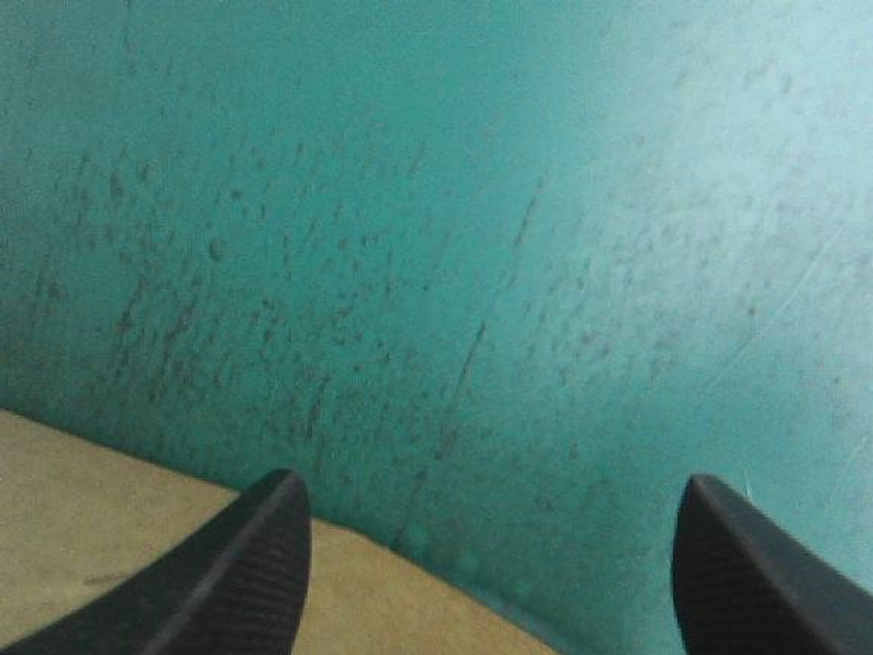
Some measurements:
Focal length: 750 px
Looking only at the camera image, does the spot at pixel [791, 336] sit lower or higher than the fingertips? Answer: higher
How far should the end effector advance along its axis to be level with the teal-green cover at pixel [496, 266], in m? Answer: approximately 0.148 m
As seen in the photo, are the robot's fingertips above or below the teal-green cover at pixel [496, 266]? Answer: below
